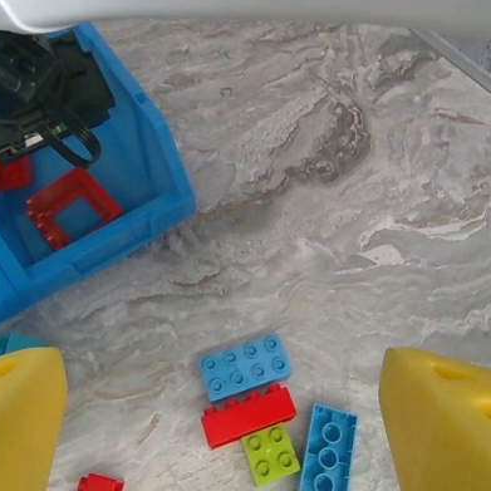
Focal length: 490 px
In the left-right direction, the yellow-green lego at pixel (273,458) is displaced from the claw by 4 cm to the right.
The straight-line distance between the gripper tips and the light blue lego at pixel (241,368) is 28 cm.
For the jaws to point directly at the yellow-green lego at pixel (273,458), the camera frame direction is down.
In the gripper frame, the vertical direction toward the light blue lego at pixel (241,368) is down.
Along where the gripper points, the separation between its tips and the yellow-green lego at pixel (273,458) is 15 cm.
